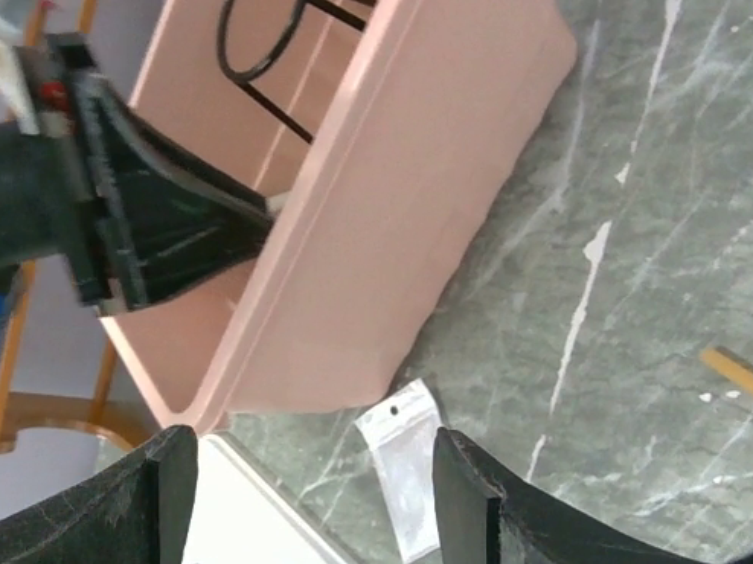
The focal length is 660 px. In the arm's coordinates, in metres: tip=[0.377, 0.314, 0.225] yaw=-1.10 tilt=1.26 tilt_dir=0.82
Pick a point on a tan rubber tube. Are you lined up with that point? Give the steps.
Tan rubber tube: pixel (715, 358)
Going straight down, the gripper lands at: (678, 480)
Gap right in the picture ≈ 0.025 m
Gap up in the picture ≈ 0.050 m
Picture right, in the arm's axes = (cos(yaw), sin(yaw)) = (cos(-1.10), sin(-1.10)) = (0.454, -0.891)
Picture up, in the arm's axes = (-sin(yaw), cos(yaw)) = (0.891, 0.454)
Move = gap right * picture right + gap up * picture up = 0.025 * (0.454, -0.891) + 0.050 * (0.891, 0.454) = (0.056, 0.000) m
Goal = tip + move = (0.377, 0.314) + (0.056, 0.000) = (0.433, 0.314) m
Length of the move = sqrt(0.056^2 + 0.000^2) = 0.056 m
Lined up (within 0.02 m)? 0.056 >= 0.02, so no
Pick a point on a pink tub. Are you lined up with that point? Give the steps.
Pink tub: pixel (419, 96)
Going straight down, the gripper lands at: (678, 480)
Gap right in the picture ≈ -0.047 m
Gap up in the picture ≈ 0.163 m
Picture right, in the arm's axes = (cos(yaw), sin(yaw)) = (cos(-1.10), sin(-1.10)) = (0.454, -0.891)
Picture up, in the arm's axes = (-sin(yaw), cos(yaw)) = (0.891, 0.454)
Move = gap right * picture right + gap up * picture up = -0.047 * (0.454, -0.891) + 0.163 * (0.891, 0.454) = (0.124, 0.116) m
Goal = tip + move = (0.377, 0.314) + (0.124, 0.116) = (0.501, 0.430) m
Length of the move = sqrt(0.124^2 + 0.116^2) = 0.170 m
Lined up (within 0.02 m)? 0.170 >= 0.02, so no
